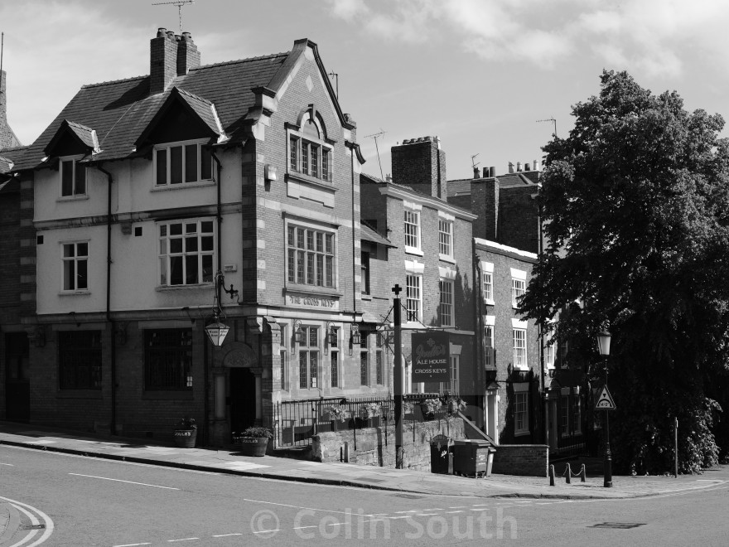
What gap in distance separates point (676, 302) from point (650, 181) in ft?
15.6

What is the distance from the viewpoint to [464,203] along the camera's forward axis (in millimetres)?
53622

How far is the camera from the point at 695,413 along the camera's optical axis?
122 feet

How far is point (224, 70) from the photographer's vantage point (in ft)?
114

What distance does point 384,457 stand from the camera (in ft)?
106

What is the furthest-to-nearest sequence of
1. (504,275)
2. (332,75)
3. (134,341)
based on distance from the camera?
(504,275) → (332,75) → (134,341)

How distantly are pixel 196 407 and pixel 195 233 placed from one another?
560 cm

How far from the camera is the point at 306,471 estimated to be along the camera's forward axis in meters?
26.6

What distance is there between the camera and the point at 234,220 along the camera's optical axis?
31.1m

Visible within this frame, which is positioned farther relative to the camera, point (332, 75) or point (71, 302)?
point (332, 75)

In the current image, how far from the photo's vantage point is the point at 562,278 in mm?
39694

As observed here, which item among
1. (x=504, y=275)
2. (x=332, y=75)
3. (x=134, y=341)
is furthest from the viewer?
(x=504, y=275)

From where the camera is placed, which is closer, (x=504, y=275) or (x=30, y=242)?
(x=30, y=242)

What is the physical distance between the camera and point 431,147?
46135 mm

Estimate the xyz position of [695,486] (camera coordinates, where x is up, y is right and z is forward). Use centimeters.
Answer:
(-705, 1093, 3201)

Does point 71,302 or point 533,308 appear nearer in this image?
point 71,302

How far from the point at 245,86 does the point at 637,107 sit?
16.3 meters

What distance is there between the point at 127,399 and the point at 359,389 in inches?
331

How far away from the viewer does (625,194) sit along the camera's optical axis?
124 feet

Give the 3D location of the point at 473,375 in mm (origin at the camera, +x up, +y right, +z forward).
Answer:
(-4733, 5039, 45035)

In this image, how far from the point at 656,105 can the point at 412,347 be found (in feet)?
45.7

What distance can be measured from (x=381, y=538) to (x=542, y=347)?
3484 centimetres

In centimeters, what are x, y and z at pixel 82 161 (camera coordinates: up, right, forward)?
(384, -965, 3357)
